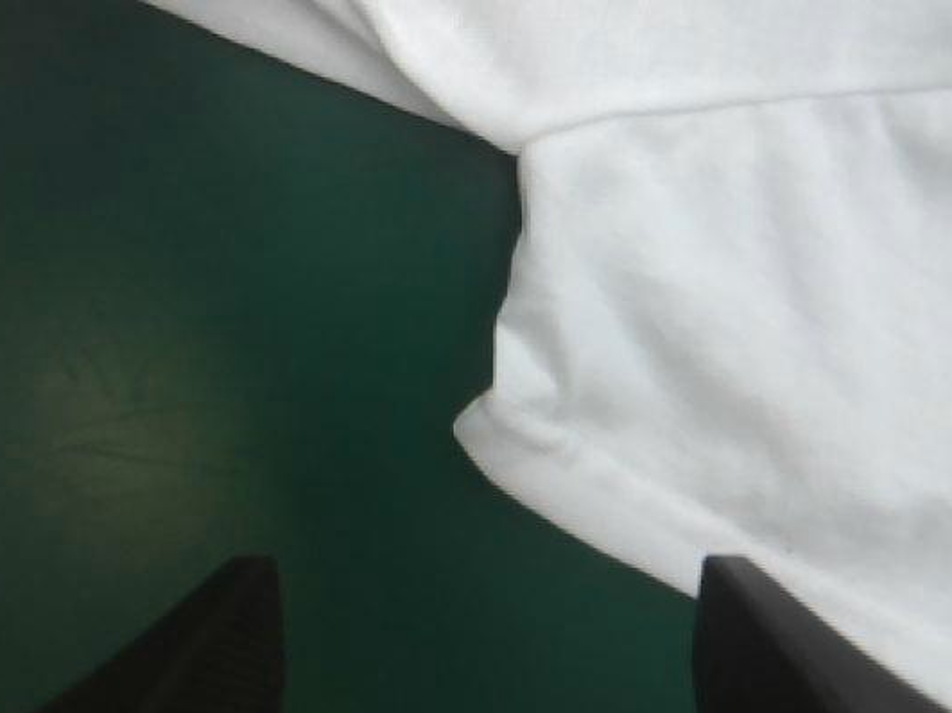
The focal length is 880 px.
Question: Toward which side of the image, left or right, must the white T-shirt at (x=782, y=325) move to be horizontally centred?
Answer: left

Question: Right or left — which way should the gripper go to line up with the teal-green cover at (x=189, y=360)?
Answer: left

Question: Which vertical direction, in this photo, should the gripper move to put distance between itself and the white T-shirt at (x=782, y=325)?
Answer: down

